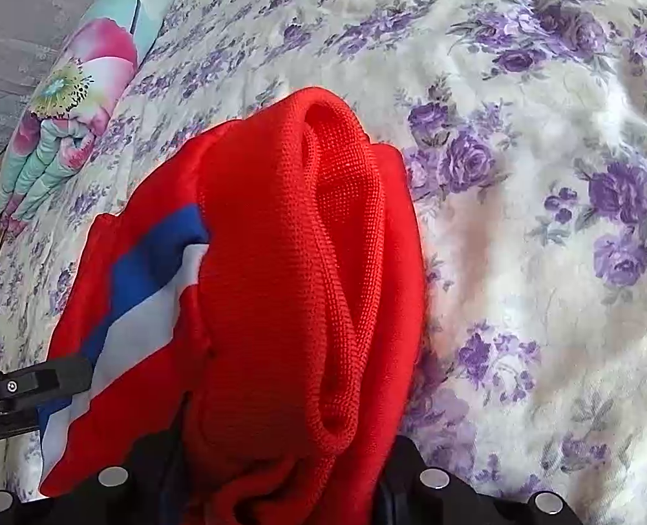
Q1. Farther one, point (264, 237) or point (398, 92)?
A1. point (398, 92)

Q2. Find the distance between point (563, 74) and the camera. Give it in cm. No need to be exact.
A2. 11 cm

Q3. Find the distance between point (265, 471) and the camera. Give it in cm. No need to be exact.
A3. 8 cm

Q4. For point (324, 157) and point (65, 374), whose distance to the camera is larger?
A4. point (65, 374)

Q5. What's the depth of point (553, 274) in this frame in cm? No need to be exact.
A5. 9 cm

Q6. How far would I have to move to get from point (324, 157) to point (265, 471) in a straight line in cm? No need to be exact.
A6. 7 cm

